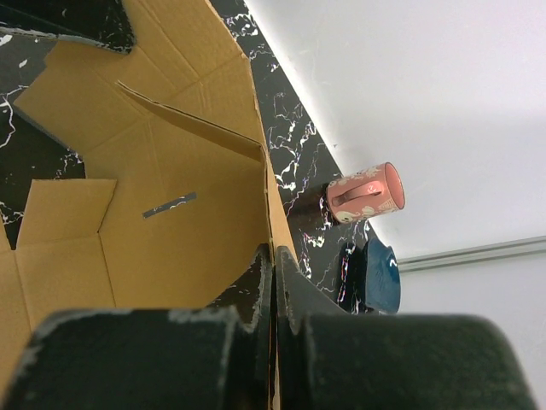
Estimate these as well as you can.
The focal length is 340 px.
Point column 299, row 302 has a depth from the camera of 8.3 cm.
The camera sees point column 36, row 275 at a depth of 21.6 cm.
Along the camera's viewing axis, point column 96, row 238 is 25.0 cm out.
